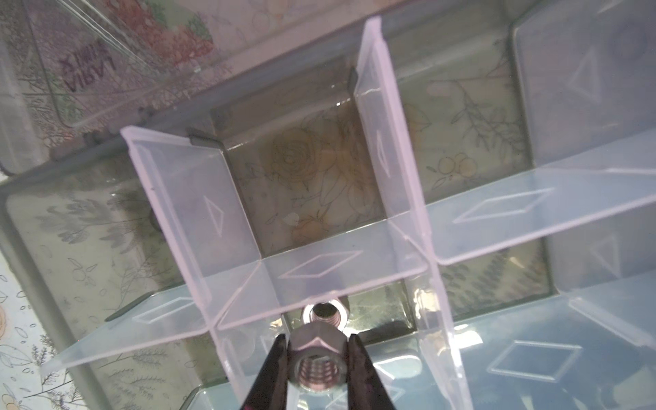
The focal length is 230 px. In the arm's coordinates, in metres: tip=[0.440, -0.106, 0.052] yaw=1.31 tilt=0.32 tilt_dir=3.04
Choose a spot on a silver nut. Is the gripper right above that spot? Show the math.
Silver nut: at (315, 369)
Going straight down, the gripper lands at: (321, 341)
Error right in the picture ~ -0.002 m
Error up in the picture ~ -0.005 m
Picture right, in the arm's axes = (cos(yaw), sin(yaw)) = (cos(1.31), sin(1.31)) = (0.258, 0.966)
Picture up, in the arm's axes = (-sin(yaw), cos(yaw)) = (-0.966, 0.258)
Move = error right * picture right + error up * picture up = -0.002 * (0.258, 0.966) + (-0.005) * (-0.966, 0.258) = (0.004, -0.003) m
Target = tip + move = (0.440, -0.106) + (0.004, -0.003) = (0.444, -0.109) m
Length of the move = sqrt(0.004**2 + (-0.003)**2) = 0.005 m
Lined up (within 0.02 m)? 0.005 < 0.02, so yes
